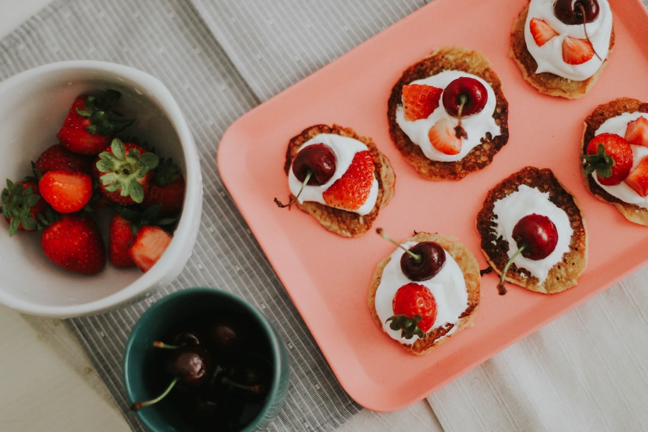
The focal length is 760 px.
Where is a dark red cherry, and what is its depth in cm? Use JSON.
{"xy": [531, 241], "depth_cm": 41.8}
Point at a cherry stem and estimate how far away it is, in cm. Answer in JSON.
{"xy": [585, 30], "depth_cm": 42.2}
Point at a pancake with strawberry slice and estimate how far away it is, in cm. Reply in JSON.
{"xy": [446, 116], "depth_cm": 43.2}
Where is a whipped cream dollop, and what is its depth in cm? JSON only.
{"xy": [467, 122], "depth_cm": 43.3}
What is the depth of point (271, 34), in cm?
44.3
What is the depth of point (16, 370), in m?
0.423
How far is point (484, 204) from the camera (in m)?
0.438
